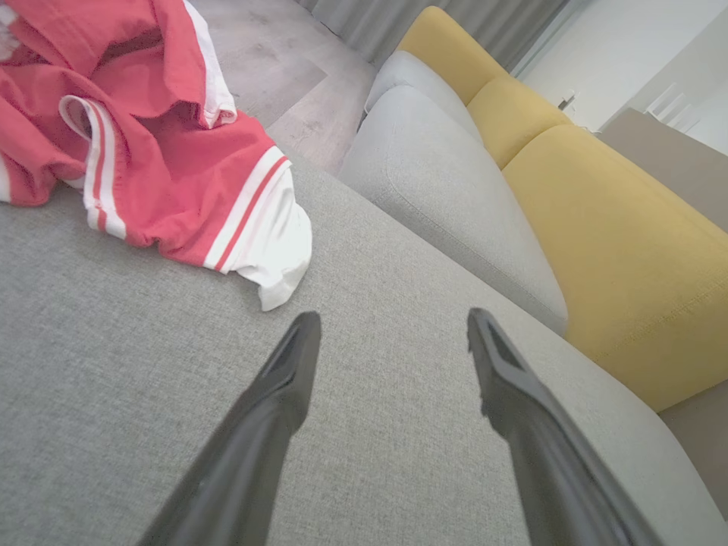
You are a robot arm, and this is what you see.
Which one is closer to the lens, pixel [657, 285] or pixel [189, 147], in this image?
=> Pixel [189, 147]
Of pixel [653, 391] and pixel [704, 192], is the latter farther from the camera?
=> Yes
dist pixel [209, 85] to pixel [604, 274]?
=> Approximately 892mm
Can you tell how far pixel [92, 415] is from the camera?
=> Approximately 152mm
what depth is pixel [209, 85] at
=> Approximately 288mm
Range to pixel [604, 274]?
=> Approximately 837mm
